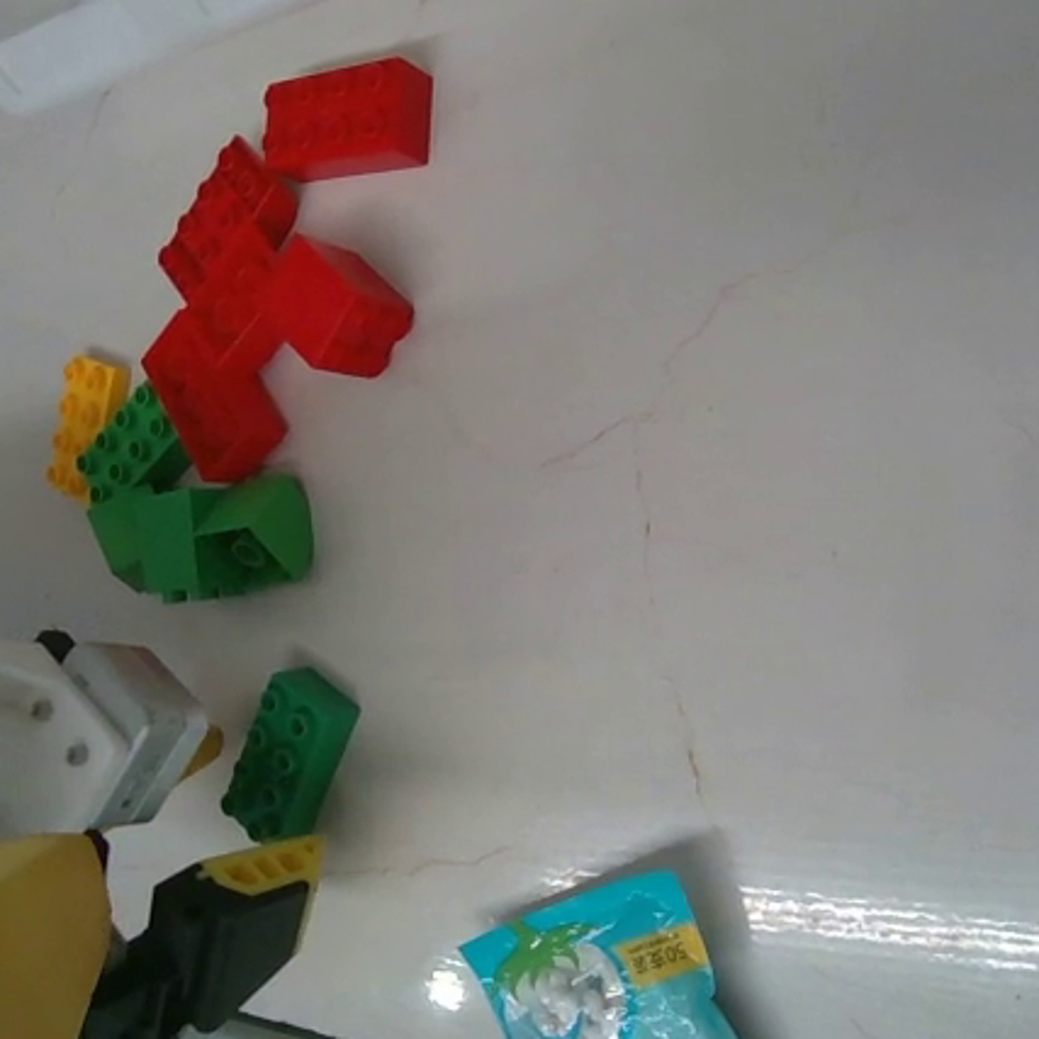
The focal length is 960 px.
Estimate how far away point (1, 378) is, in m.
0.478
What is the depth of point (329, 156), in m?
0.342
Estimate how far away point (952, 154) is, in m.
0.256
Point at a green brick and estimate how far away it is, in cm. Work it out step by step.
Pixel: (295, 743)
Edge pixels: (247, 741), (333, 775)
Size in pixels = sqrt((333 - 247)**2 + (775 - 741)**2) = 92 px
Physical size ~ 3.5 cm
Depth = focal length * physical size / size in pixels = 960 * 3.5 / 92 = 36.5 cm
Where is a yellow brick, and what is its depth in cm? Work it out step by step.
Pixel: (96, 385)
Edge pixels: (64, 492), (101, 361)
Size in pixels = sqrt((101 - 64)**2 + (492 - 361)**2) = 136 px
Physical size ~ 6.3 cm
Depth = focal length * physical size / size in pixels = 960 * 6.3 / 136 = 44.5 cm
